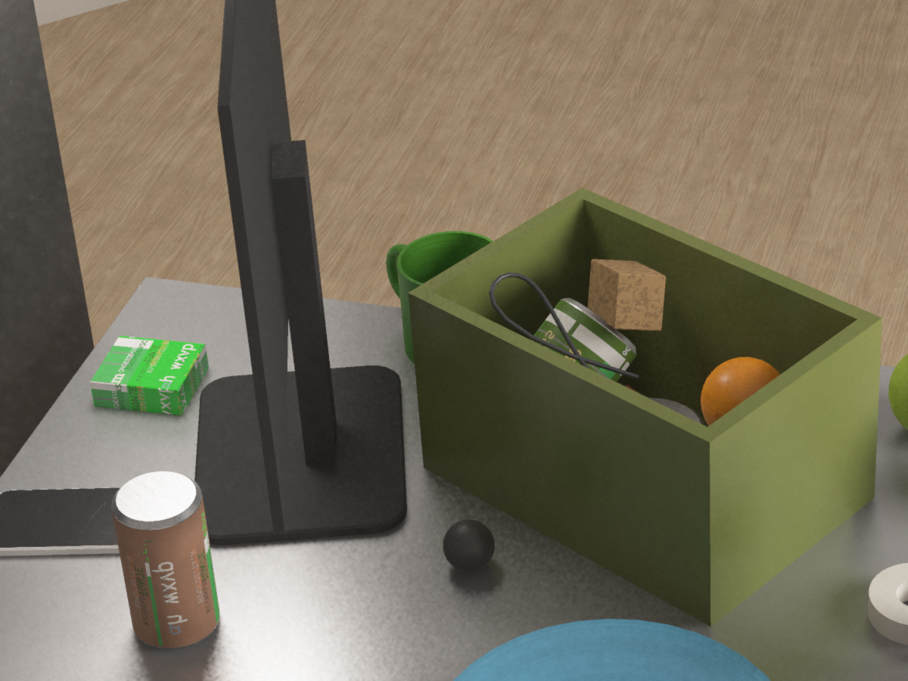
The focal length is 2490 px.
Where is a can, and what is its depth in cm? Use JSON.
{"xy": [166, 559], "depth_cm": 179.9}
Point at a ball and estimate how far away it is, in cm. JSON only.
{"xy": [468, 545], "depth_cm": 188.0}
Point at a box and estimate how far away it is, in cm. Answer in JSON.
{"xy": [626, 294], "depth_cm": 190.5}
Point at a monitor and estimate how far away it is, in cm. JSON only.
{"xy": [278, 288], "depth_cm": 185.9}
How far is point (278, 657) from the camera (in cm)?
183.7
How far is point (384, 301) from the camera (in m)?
3.915
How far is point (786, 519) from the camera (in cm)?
185.9
